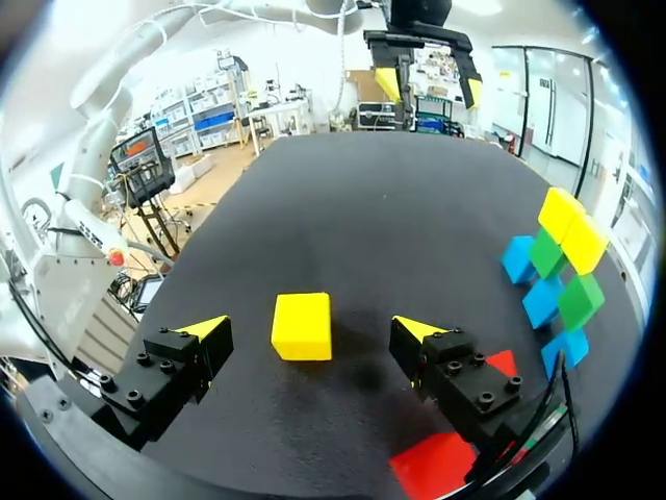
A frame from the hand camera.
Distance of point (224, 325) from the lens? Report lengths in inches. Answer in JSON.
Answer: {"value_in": 4}
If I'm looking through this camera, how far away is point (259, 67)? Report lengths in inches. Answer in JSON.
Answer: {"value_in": 117}
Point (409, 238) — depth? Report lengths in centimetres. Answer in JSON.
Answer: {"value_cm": 19}
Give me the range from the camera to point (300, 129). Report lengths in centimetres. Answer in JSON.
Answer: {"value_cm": 228}
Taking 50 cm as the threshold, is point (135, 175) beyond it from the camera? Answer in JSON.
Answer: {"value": true}
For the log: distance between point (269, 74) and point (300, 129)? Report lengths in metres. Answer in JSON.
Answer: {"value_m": 2.03}
